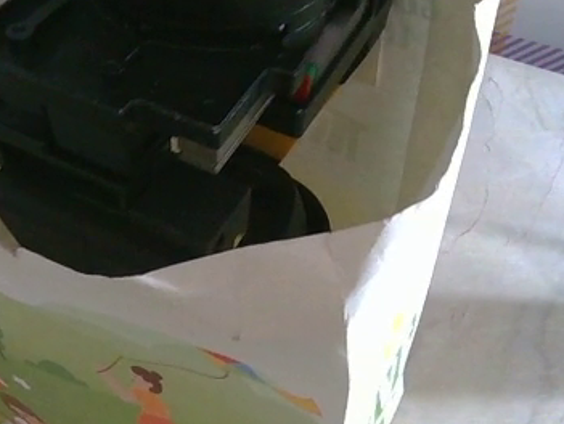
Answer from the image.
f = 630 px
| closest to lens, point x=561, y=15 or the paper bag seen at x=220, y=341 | the paper bag seen at x=220, y=341 |
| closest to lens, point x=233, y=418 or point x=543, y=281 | point x=233, y=418 |
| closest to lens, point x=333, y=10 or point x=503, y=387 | point x=333, y=10 |
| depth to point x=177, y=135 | 4.9 inches |
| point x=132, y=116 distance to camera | 4.9 inches |
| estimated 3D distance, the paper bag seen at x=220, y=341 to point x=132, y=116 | 1.9 inches |
